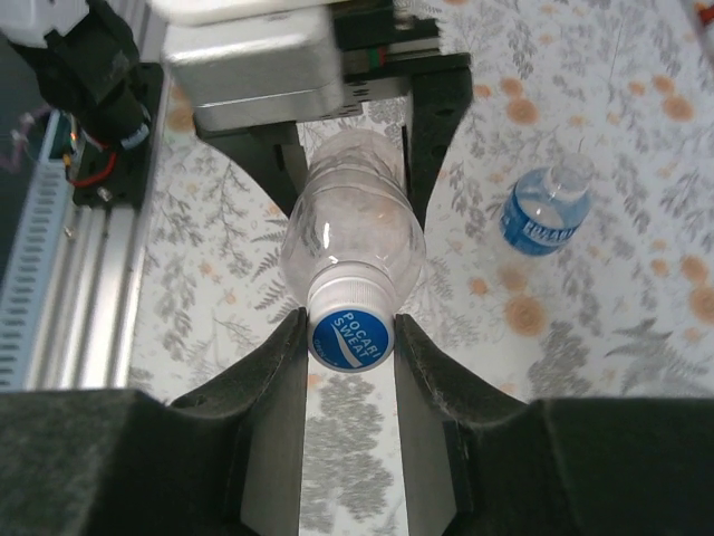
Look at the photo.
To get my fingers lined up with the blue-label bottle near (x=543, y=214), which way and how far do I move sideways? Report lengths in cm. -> 14.4 centimeters right
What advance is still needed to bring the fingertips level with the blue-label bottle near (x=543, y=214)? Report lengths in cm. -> 16.8 centimeters
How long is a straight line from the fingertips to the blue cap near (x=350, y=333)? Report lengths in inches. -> 0.4 inches
